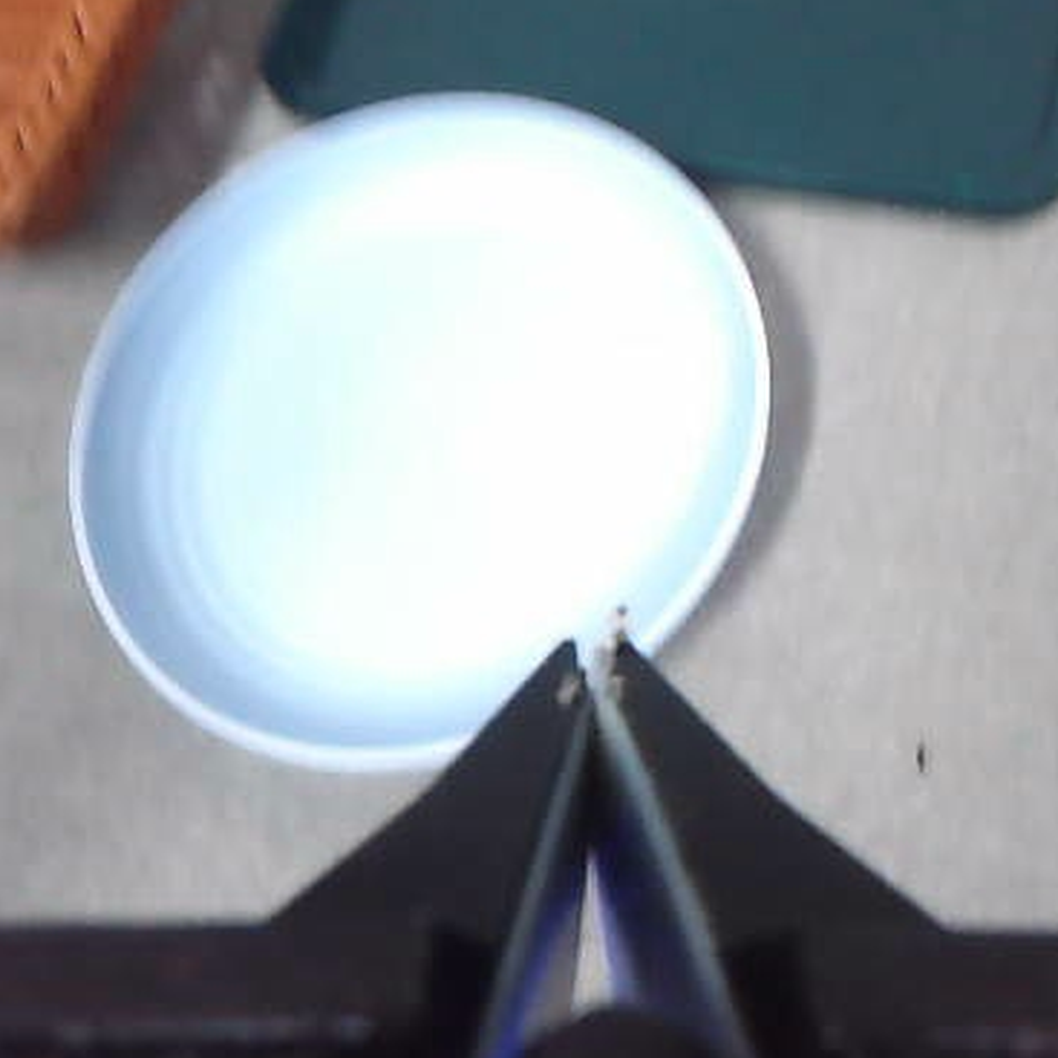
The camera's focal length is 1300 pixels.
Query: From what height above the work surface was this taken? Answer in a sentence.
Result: It's 33.5 cm up.
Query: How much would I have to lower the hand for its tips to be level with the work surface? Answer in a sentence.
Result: I'd estimate 21.3 cm.
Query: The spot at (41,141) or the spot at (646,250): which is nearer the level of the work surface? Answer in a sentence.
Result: The spot at (646,250) is lower.
